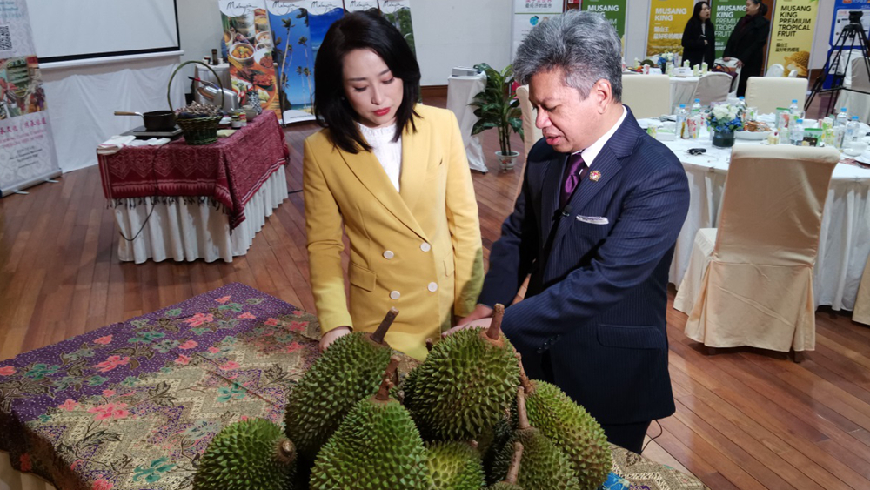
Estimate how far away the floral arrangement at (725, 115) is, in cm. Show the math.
Endpoints: (707, 117), (742, 117)
Real size: about 22.5 cm
Size in pixels = 742 - 707 = 35 px
Focal length: about 680 px
Depth = focal length * real size / size in pixels = 680 * 22.5 / 35 = 437.1 cm
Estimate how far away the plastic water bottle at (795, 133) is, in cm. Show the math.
Endpoints: (797, 119), (795, 145)
Real size: about 16.7 cm
Size in pixels = sqrt((797 - 795)^2 + (145 - 119)^2) = 26 px
Depth = focal length * real size / size in pixels = 680 * 16.7 / 26 = 436.8 cm
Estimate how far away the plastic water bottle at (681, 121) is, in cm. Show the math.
Endpoints: (682, 103), (681, 138)
Real size: about 23.9 cm
Size in pixels = sqrt((682 - 681)^2 + (138 - 103)^2) = 35 px
Depth = focal length * real size / size in pixels = 680 * 23.9 / 35 = 464.3 cm
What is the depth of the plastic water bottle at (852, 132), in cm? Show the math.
Endpoints: (854, 115), (849, 146)
Real size: about 19.5 cm
Size in pixels = sqrt((854 - 849)^2 + (146 - 115)^2) = 31 px
Depth = focal length * real size / size in pixels = 680 * 19.5 / 31 = 427.7 cm
